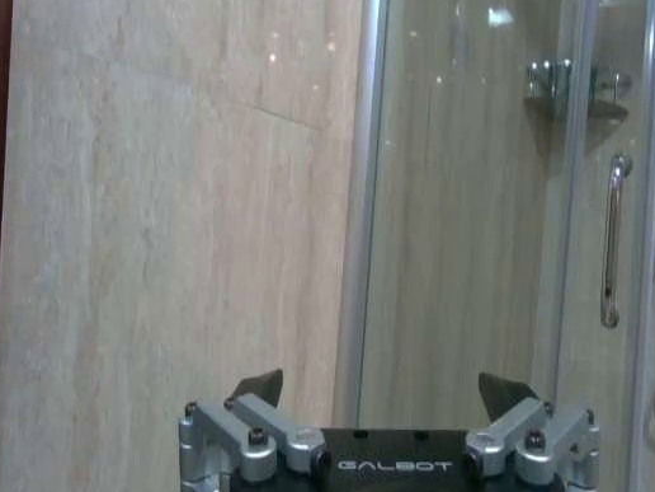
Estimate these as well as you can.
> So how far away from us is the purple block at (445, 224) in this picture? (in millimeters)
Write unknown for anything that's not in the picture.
unknown
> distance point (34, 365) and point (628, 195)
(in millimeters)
729
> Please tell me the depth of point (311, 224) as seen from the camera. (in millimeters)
727
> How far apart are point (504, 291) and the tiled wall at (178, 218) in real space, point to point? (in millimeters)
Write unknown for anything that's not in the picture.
480
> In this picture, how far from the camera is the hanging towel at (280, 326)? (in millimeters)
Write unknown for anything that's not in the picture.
unknown
